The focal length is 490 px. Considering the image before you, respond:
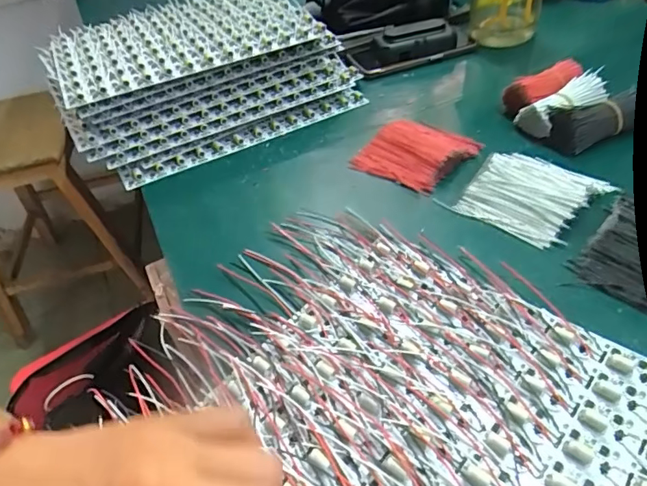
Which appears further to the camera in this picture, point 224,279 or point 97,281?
point 97,281

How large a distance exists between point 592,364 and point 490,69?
45.0 centimetres

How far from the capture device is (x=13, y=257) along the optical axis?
1.536m

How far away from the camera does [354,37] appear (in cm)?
69.2

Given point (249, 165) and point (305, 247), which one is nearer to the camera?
point (305, 247)

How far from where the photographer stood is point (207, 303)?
366 millimetres

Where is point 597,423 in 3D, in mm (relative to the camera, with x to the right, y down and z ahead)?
(153, 101, 275)

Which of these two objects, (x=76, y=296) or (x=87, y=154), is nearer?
(x=87, y=154)

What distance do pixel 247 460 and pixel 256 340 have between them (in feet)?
0.473

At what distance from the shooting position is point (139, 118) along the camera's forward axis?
51.2 centimetres

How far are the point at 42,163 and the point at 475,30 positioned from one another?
0.867 meters

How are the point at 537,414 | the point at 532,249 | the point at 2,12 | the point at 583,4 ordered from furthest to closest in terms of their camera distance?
the point at 2,12, the point at 583,4, the point at 532,249, the point at 537,414

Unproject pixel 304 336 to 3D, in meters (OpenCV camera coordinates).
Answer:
(-0.013, 0.064, 0.337)

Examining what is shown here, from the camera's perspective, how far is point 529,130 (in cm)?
48.8

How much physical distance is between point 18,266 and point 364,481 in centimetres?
161.7

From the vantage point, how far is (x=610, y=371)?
0.298 metres

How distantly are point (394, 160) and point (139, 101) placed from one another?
0.886ft

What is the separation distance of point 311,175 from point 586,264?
0.256m

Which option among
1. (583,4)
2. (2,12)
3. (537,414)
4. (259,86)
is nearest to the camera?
(537,414)

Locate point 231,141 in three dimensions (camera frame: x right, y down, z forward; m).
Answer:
(-0.101, -0.110, 0.537)

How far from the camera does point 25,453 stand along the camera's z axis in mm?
194

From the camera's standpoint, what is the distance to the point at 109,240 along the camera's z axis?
1185 mm

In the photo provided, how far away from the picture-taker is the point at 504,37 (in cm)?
64.0
